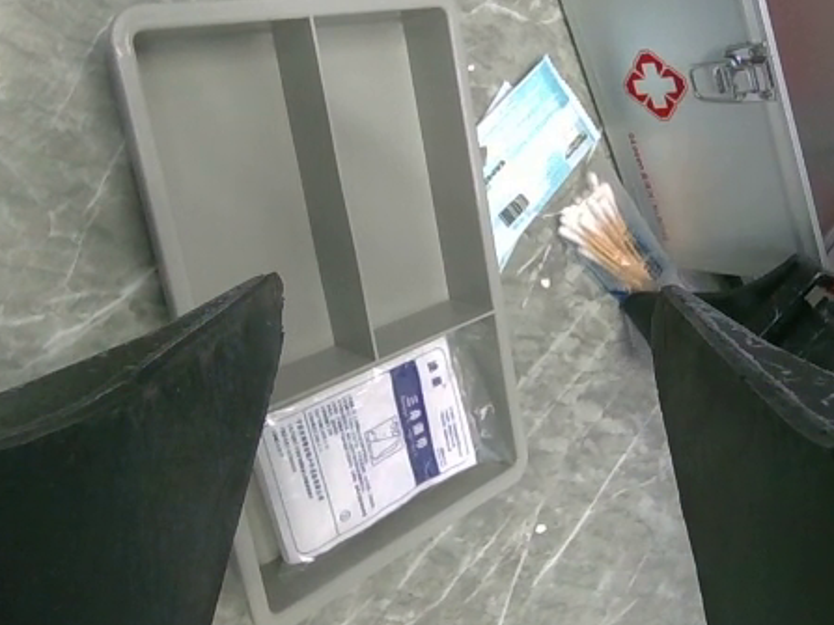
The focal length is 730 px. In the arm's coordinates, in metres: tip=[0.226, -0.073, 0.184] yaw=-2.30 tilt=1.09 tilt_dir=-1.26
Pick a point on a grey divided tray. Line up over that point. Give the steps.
Grey divided tray: at (301, 125)
Going straight down, the gripper lands at: (164, 249)
Gap right in the picture: about 0.050 m
Gap up in the picture: about 0.050 m
Picture right, in the arm's axes = (cos(yaw), sin(yaw)) = (cos(-2.30), sin(-2.30)) = (-0.666, -0.746)
Picture up, in the arm's axes = (-sin(yaw), cos(yaw)) = (0.746, -0.666)
Move = gap right * picture right + gap up * picture up = 0.050 * (-0.666, -0.746) + 0.050 * (0.746, -0.666) = (0.004, -0.071) m
Goal = tip + move = (0.226, -0.073) + (0.004, -0.071) = (0.230, -0.144) m
Distance to move = sqrt(0.004^2 + (-0.071)^2) = 0.071 m
Lined up before moving (within 0.02 m)? 0.071 >= 0.02, so no
